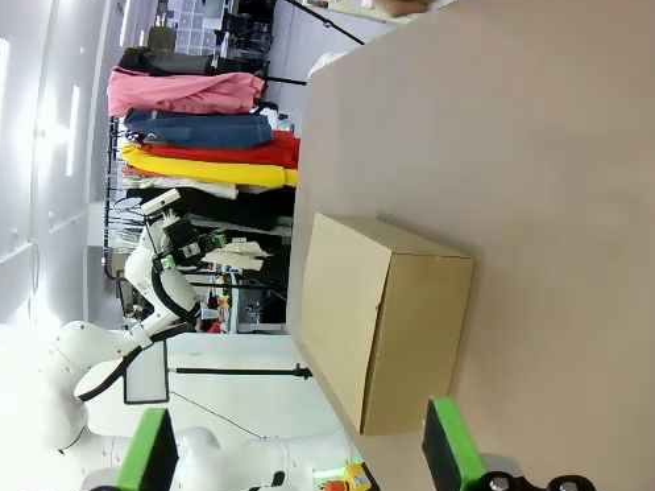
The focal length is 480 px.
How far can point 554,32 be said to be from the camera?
0.318 meters

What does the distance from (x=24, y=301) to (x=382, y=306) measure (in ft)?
13.808

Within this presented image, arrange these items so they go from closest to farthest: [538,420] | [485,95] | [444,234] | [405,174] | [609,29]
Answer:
[609,29] < [538,420] < [485,95] < [444,234] < [405,174]

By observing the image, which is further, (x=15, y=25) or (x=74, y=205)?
(x=74, y=205)

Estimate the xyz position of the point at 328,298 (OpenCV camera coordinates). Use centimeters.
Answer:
(0.2, 6.0, 54.0)

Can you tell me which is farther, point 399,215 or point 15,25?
point 15,25

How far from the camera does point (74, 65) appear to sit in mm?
4598

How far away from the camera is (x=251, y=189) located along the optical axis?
2023 mm

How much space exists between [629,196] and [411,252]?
190 mm

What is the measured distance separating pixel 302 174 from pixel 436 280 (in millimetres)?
673

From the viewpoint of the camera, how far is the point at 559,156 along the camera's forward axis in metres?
0.320

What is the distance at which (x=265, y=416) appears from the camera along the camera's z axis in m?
1.308

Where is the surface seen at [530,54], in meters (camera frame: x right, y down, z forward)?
(0.168, -0.157, 0.349)

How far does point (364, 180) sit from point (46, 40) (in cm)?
425.1

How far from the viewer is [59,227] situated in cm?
465.8

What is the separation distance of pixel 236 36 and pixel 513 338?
7.257 m

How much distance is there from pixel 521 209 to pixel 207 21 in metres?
7.228

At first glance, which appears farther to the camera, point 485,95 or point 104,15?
point 104,15

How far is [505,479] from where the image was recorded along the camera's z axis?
96mm

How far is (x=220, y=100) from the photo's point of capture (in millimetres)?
2024

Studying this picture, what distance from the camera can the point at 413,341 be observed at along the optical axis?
1.377ft

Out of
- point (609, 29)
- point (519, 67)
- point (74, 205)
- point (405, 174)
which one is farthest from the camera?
point (74, 205)

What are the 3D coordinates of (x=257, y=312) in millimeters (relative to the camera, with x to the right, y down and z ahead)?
(-523, 498, 3538)
